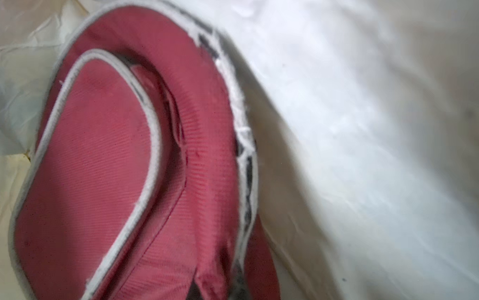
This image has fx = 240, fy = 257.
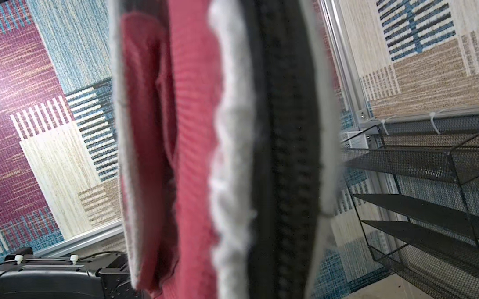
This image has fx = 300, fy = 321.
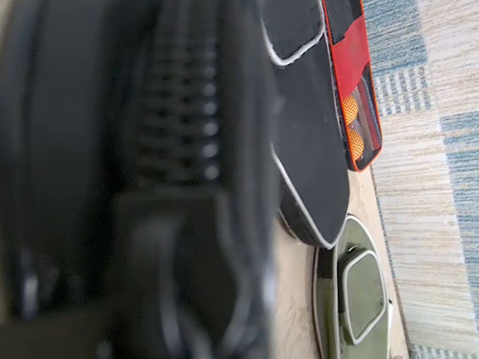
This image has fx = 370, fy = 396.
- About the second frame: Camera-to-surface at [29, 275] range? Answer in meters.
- 0.381 metres.
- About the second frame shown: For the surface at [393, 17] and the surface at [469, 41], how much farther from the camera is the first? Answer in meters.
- 0.132 metres, approximately.
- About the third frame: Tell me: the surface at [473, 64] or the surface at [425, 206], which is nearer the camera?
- The surface at [473, 64] is the nearer one.
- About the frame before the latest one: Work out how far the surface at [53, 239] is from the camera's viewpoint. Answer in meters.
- The depth is 0.713 metres.
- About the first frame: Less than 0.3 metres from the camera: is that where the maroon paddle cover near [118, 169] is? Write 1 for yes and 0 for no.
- 1
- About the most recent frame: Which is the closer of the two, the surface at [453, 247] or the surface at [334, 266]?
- the surface at [334, 266]
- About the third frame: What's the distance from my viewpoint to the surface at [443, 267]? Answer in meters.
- I'd estimate 0.716 metres.
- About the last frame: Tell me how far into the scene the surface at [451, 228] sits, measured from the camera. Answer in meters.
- The camera is 0.688 metres from the surface at [451, 228].
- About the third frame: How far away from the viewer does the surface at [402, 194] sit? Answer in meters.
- Depth: 0.709 metres.
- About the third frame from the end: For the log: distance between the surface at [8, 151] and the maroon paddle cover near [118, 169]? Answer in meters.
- Somewhere around 0.135 metres.
